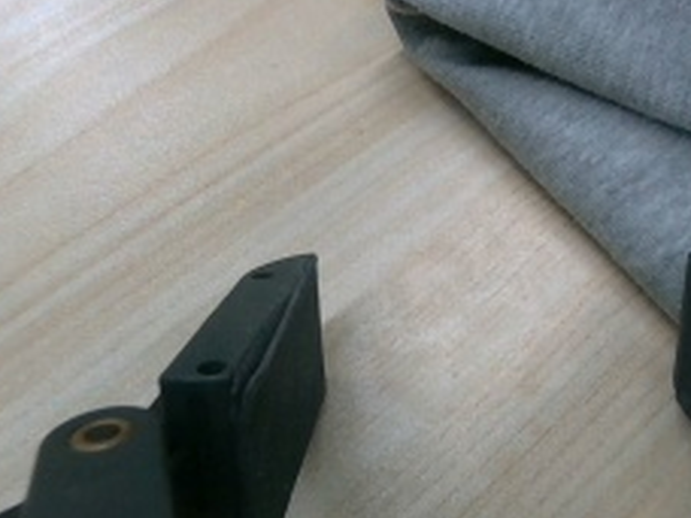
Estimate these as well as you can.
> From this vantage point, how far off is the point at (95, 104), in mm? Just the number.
144
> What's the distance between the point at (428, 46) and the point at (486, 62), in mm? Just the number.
12
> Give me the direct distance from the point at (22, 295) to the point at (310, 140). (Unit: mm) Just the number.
59
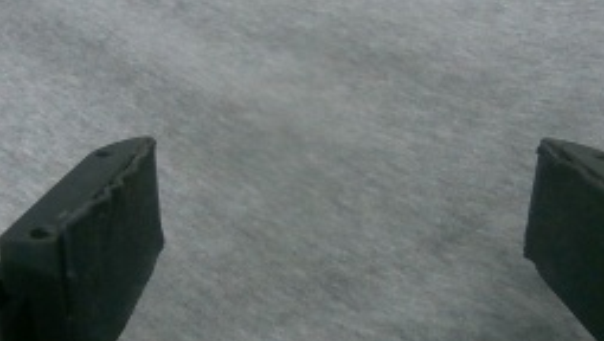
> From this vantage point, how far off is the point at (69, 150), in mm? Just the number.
138
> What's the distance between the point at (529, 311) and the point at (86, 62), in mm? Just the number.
131
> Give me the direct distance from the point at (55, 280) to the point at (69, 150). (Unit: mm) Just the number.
83
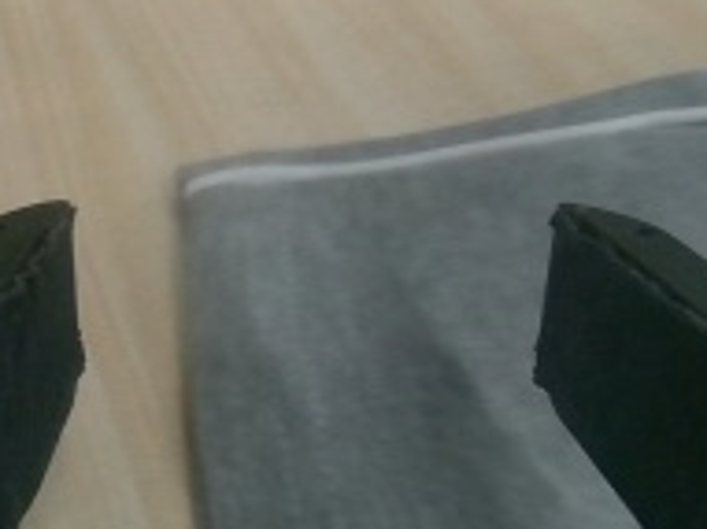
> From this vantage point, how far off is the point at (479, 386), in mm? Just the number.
137
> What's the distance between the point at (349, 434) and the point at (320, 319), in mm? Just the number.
20
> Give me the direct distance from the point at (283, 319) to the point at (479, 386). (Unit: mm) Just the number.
34
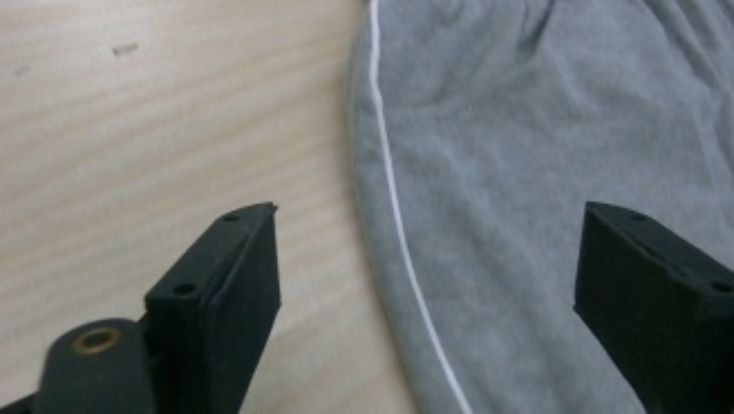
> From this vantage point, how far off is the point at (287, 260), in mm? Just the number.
154
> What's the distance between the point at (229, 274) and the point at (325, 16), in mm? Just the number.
157
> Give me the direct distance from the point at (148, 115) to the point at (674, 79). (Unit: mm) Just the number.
237
